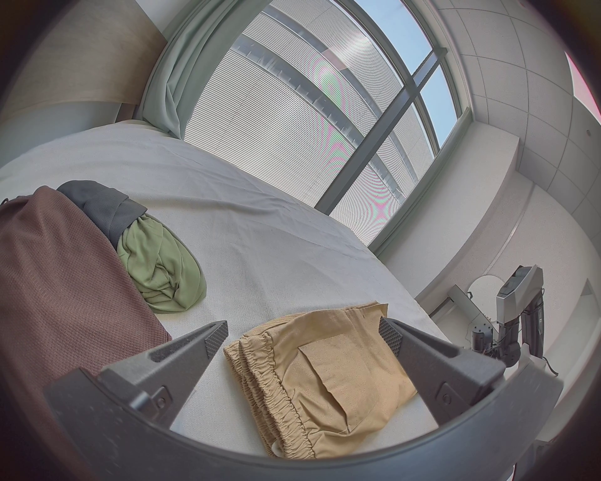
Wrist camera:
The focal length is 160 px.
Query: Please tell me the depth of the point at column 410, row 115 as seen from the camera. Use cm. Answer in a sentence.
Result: In camera coordinates, the point at column 410, row 115 has a depth of 122.8 centimeters.
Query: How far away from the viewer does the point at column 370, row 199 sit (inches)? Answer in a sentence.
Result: The point at column 370, row 199 is at a depth of 64.4 inches.
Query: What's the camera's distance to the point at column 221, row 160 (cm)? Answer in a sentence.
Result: In this image, the depth of the point at column 221, row 160 is roughly 82.9 centimeters.
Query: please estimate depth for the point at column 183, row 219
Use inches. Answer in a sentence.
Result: Measured from the camera, the point at column 183, row 219 is 10.9 inches away.
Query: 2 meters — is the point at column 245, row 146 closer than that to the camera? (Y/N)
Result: Y.
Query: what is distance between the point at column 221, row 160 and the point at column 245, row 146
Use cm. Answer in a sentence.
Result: The distance separating the point at column 221, row 160 and the point at column 245, row 146 is roughly 24.5 centimeters.
